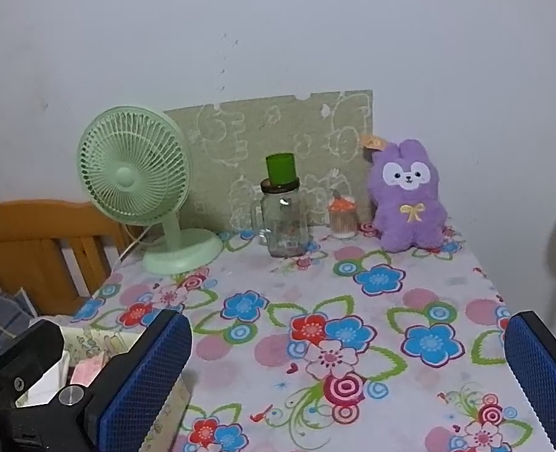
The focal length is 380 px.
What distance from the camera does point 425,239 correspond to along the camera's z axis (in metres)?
0.647

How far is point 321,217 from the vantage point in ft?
2.703

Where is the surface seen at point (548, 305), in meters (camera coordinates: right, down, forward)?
(0.734, 0.234, 0.839)

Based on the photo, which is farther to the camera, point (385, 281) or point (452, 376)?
point (385, 281)

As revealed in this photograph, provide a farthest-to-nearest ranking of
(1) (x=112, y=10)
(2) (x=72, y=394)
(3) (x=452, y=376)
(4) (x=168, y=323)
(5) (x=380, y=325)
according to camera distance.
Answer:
(1) (x=112, y=10), (5) (x=380, y=325), (3) (x=452, y=376), (4) (x=168, y=323), (2) (x=72, y=394)

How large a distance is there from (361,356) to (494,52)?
2.102ft

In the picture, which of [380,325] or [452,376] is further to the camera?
[380,325]

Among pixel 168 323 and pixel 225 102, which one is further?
pixel 225 102

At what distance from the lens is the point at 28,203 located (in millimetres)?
887

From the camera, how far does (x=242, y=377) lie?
1.451 ft

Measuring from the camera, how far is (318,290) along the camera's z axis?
594 millimetres

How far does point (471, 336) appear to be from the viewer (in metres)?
0.429

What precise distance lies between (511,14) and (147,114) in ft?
2.389

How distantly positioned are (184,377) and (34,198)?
2.542 ft

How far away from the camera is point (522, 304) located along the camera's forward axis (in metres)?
0.846

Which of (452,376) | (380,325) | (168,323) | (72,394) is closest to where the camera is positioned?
(72,394)

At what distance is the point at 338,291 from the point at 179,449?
1.127ft

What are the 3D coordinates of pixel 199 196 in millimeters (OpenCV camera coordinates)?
(-178, -64, 846)

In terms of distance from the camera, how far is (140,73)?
0.747 metres

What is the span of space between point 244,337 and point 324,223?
38.2 cm

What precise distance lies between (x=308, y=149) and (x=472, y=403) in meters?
0.577

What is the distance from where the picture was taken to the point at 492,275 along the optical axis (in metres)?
0.822

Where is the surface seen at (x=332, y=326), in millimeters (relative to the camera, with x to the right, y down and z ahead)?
(72, 139, 506)
